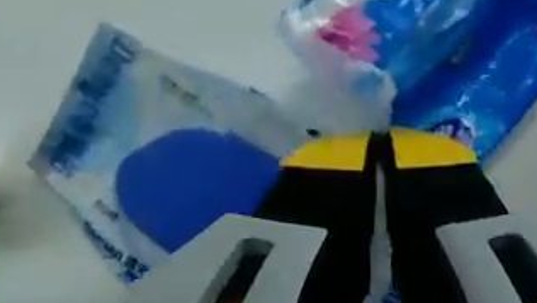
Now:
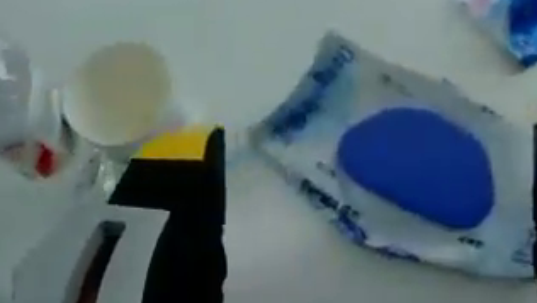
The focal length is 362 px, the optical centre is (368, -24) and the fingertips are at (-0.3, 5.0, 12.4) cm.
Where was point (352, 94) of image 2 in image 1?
[135, 109]
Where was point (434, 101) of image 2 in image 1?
[237, 118]
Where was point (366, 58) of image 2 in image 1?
[149, 58]
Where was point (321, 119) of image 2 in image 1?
[100, 143]
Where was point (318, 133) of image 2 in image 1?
[98, 162]
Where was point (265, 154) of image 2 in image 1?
[51, 187]
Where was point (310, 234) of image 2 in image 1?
[99, 292]
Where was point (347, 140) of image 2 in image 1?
[123, 172]
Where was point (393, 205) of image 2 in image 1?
[174, 257]
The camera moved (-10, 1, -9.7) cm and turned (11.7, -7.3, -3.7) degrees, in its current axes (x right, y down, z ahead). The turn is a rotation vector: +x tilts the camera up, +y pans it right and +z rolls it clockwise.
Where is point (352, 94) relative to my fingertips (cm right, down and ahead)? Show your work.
Same point in image 1: (135, 109)
Lens distortion: too large to triangulate
Estimated depth ~ 24.8 cm
Right of the camera ~ -1.1 cm
Down from the camera ~ 8.4 cm
From the fingertips = (right, down, depth) - fingertips = (-1.1, 8.4, 24.8) - (-0.3, 5.0, 12.4) = (-0.8, 3.4, 12.4) cm
Would closing now pinch that exact spot? no
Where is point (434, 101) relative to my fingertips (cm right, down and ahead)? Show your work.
Same point in image 1: (237, 118)
Lens distortion: too large to triangulate
Estimated depth ~ 25.4 cm
Right of the camera ~ 4.9 cm
Down from the camera ~ 9.2 cm
From the fingertips = (right, down, depth) - fingertips = (4.9, 9.2, 25.4) - (-0.3, 5.0, 12.4) = (5.2, 4.2, 13.0) cm
Would closing now pinch that exact spot? no
